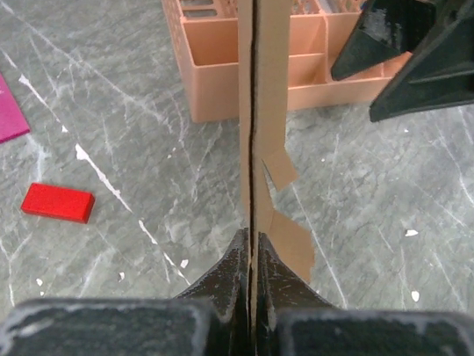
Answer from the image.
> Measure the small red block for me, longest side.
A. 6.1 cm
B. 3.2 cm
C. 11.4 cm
A
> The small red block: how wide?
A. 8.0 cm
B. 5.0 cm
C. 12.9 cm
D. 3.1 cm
D
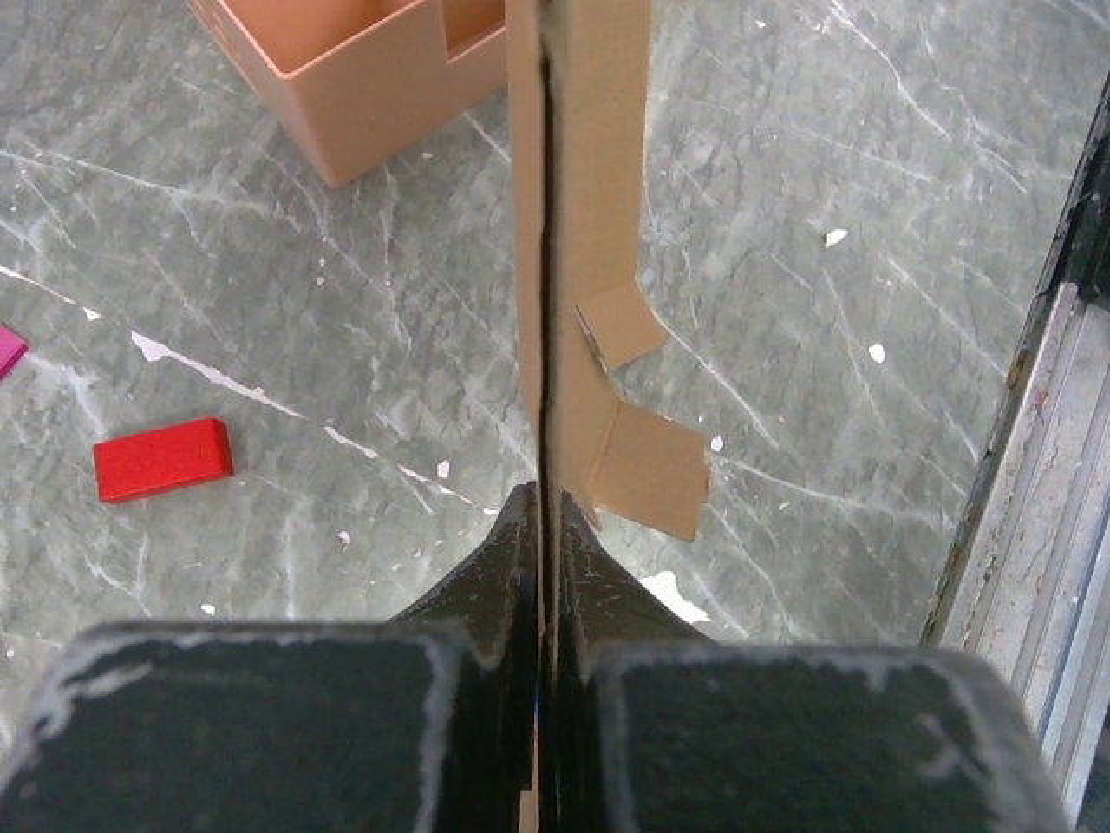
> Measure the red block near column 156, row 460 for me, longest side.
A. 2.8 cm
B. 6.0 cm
B
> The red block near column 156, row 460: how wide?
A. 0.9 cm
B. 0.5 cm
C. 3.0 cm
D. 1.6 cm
C
